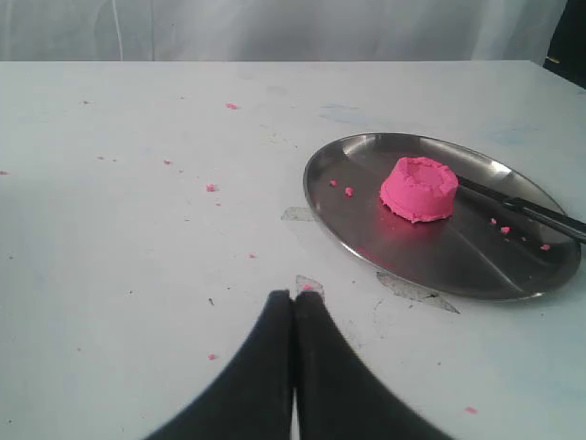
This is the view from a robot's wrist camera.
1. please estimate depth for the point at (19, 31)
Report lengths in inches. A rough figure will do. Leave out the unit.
25
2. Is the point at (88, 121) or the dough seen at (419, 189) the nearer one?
dough seen at (419, 189)
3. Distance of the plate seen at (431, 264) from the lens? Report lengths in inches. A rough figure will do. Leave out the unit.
16
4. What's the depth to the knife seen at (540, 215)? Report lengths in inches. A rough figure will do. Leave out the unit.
17
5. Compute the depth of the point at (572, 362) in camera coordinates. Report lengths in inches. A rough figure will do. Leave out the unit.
13
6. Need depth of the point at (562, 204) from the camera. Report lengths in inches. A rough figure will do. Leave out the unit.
20
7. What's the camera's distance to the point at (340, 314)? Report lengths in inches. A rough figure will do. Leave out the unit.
13
